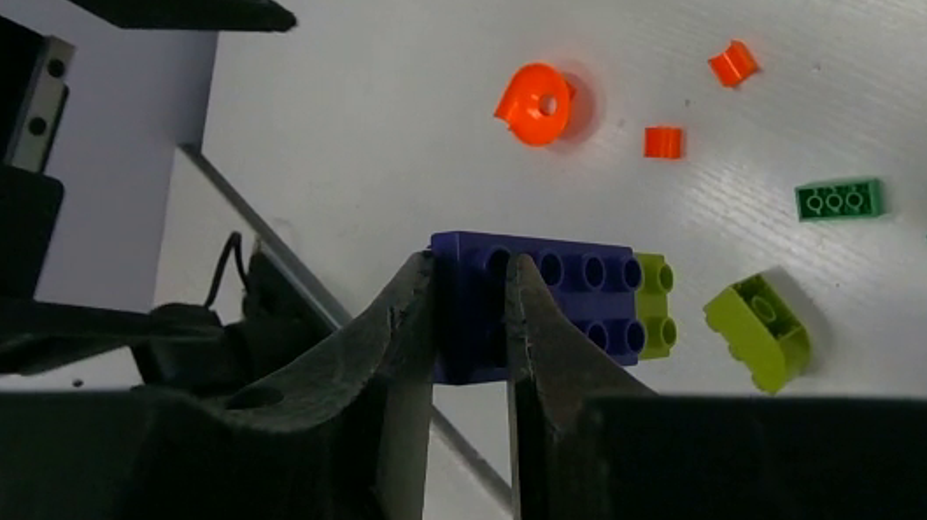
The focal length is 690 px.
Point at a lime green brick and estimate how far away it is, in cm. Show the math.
Pixel: (652, 307)
Edges: (653, 254), (657, 357)
Size in pixels = √((657 − 653)² + (357 − 254)²) = 103 px
Real size ≈ 2.9 cm
Depth = focal length × real size ÷ size in pixels = 690 × 2.9 ÷ 103 = 19.4 cm
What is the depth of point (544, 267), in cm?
16.4
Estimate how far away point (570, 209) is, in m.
0.401
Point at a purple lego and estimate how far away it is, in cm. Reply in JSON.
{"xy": [594, 281], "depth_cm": 17.3}
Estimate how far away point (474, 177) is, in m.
0.453
